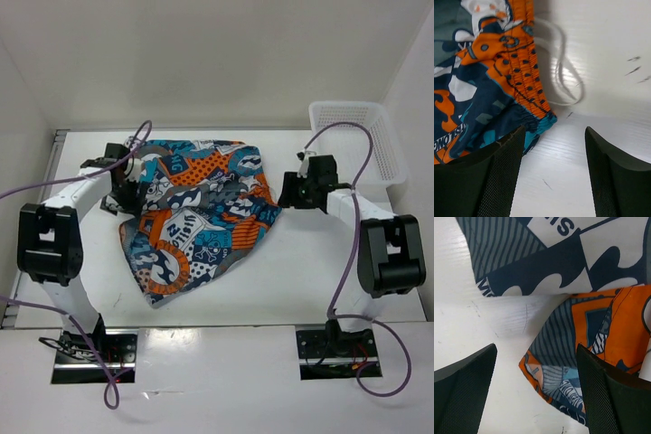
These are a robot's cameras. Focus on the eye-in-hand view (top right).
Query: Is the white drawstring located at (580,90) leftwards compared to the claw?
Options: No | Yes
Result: No
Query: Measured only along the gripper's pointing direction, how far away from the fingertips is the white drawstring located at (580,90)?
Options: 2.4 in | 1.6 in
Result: 2.4 in
